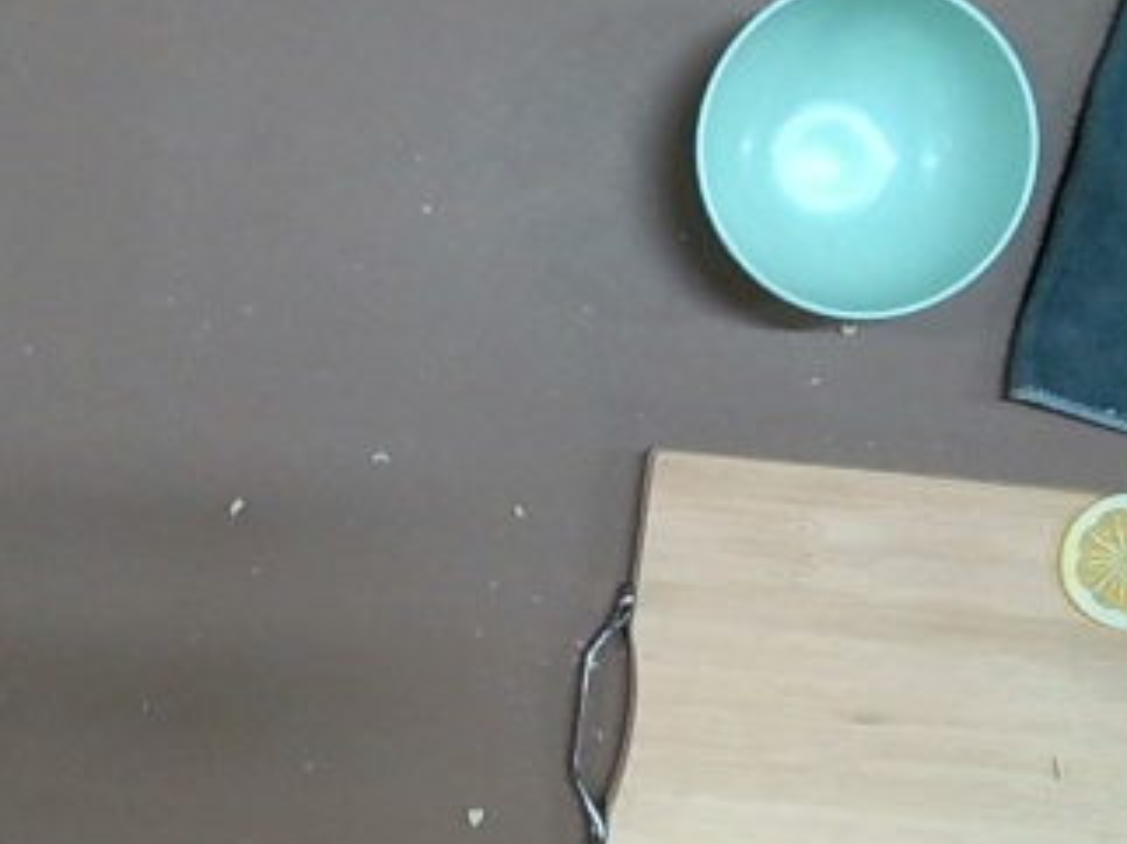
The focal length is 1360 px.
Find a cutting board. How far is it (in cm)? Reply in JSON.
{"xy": [887, 730], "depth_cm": 58.3}
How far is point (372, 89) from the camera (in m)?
0.574
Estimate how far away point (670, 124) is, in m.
0.574
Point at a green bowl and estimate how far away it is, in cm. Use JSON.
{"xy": [869, 113], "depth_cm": 55.8}
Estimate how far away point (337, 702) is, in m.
0.594
